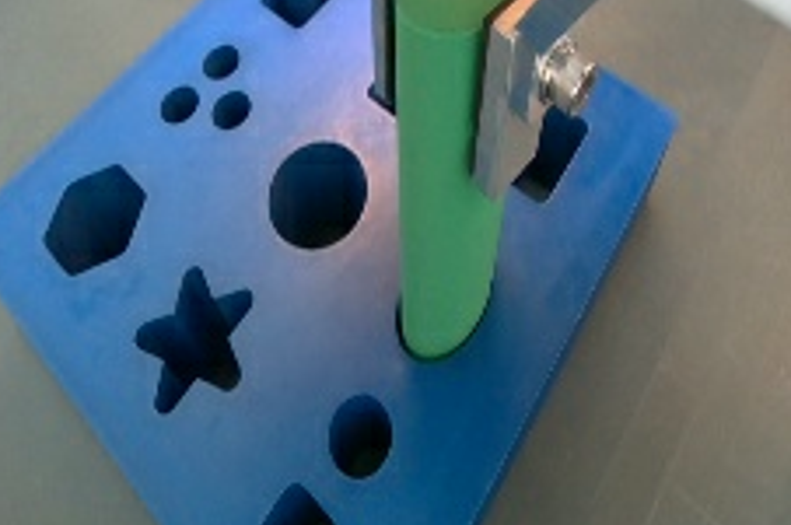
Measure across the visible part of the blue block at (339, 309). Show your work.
True size ≈ 23.0 cm
Opposite edges: (59, 138), (525, 423)
Size in the image = √((525 - 59)² + (423 - 138)²) = 546 px
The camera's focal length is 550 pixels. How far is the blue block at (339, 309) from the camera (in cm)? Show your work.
Depth = focal length × true size / size in the image = 550 × 23.0 / 546 = 23.2 cm
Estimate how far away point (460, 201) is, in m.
0.154
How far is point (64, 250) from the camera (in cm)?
24.4
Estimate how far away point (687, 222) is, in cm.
28.3
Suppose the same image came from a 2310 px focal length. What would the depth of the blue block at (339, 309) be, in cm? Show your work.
Depth = focal length × true size / size in the image = 2310 × 23.0 / 546 = 97.3 cm
